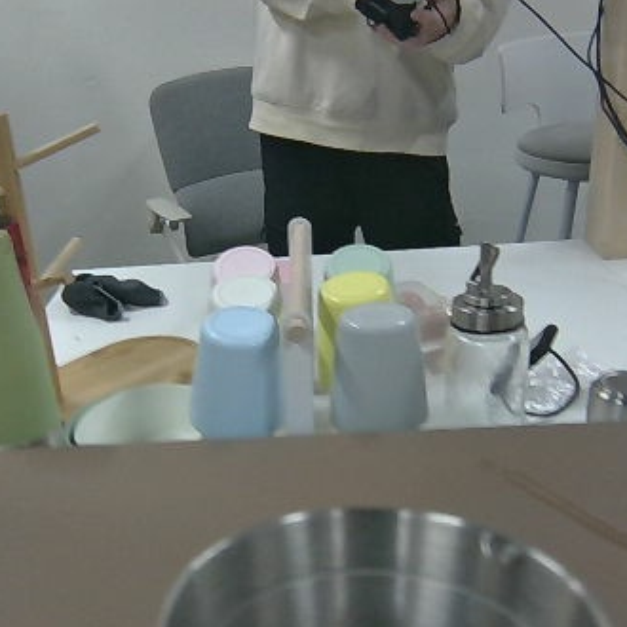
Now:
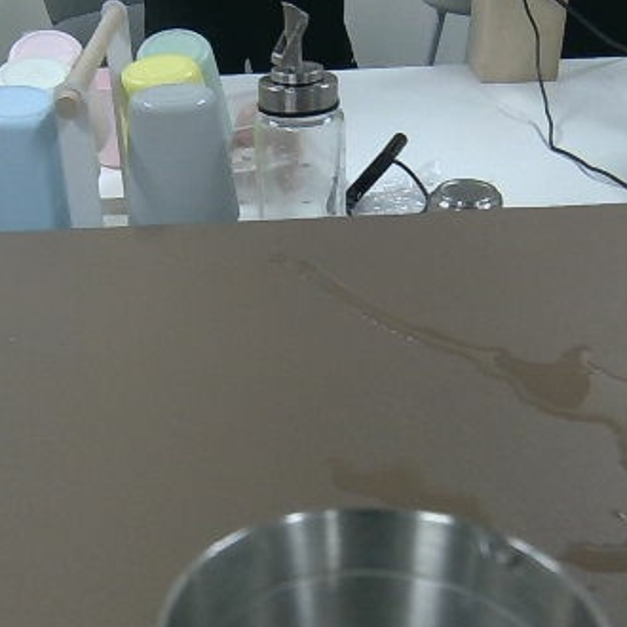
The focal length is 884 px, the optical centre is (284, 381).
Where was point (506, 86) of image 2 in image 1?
[626, 262]
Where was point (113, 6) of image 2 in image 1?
[299, 223]
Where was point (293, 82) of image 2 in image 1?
[485, 305]
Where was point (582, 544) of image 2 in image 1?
out of view
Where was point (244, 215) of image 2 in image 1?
[431, 414]
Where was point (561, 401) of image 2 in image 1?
out of view
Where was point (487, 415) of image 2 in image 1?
out of view
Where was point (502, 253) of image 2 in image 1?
out of view
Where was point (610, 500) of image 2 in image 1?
out of view
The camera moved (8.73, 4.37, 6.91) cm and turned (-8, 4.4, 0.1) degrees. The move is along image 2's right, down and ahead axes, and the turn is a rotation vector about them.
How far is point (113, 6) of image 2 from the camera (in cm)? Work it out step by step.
In image 1: (299, 223)
Lens distortion: small
Corrected for the turn = (299, 223) rotated by (8, -4.4, -0.1) degrees = (230, 91)
Shift in x = 230 - 113 = 117 px
Pixels from centre = 230 - 284 = -54 px
Depth = (focal length · move right - pixels from centre · move ahead) / shift = (884 · 8.73 - (-54) · 6.91) / 117 = (7717.32 - (-373.14)) / 117 = 8090.46 / 117 = 69.1 cm
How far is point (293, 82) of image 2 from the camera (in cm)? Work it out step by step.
In image 1: (485, 305)
Lens distortion: small
Corrected for the turn = (485, 305) rotated by (8, -4.4, -0.1) degrees = (418, 180)
Shift in x = 418 - 293 = 125 px
Pixels from centre = 418 - 284 = 134 px
Depth = (focal length · move right - pixels from centre · move ahead) / shift = (884 · 8.73 - 134 · 6.91) / 125 = (7717.32 - 925.94) / 125 = 6791.38 / 125 = 54.3 cm
